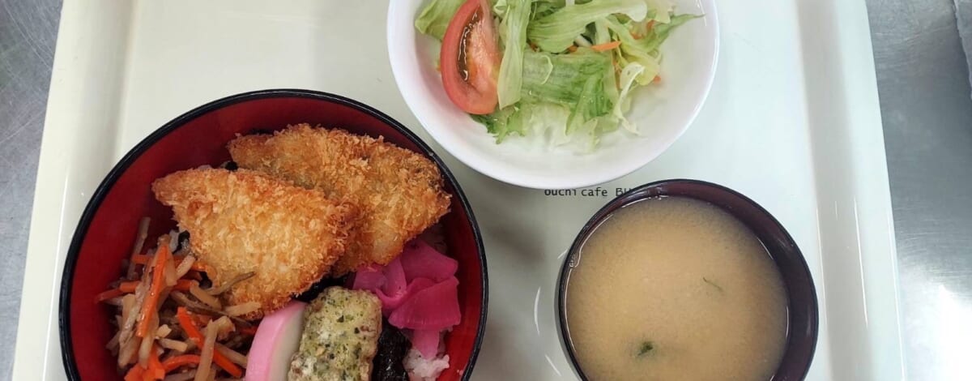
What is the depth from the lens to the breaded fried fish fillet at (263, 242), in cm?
22.2
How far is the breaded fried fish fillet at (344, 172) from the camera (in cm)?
23.7
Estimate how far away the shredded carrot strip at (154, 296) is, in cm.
21.7
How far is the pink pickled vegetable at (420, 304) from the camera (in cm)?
23.8
